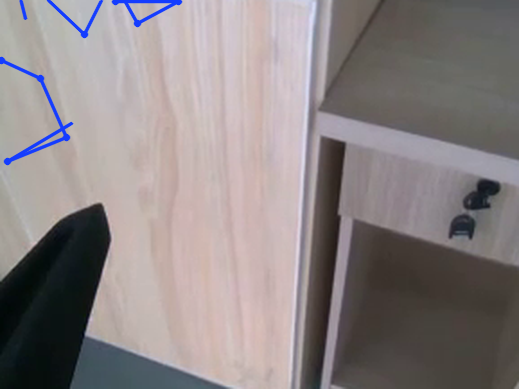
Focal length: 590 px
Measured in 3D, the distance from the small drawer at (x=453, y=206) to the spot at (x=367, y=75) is 163 millimeters.
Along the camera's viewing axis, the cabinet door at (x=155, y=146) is 695 millimeters out.
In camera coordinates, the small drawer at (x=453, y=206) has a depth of 598 millimeters.
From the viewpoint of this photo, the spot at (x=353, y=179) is 633 millimeters away.
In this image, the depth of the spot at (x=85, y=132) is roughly 727 millimeters.
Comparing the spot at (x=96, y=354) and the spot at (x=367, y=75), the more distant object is the spot at (x=96, y=354).
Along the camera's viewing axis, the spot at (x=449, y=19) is 702 millimeters out.
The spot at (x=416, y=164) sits 584 millimeters from the camera.
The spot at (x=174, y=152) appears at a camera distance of 693 millimeters.
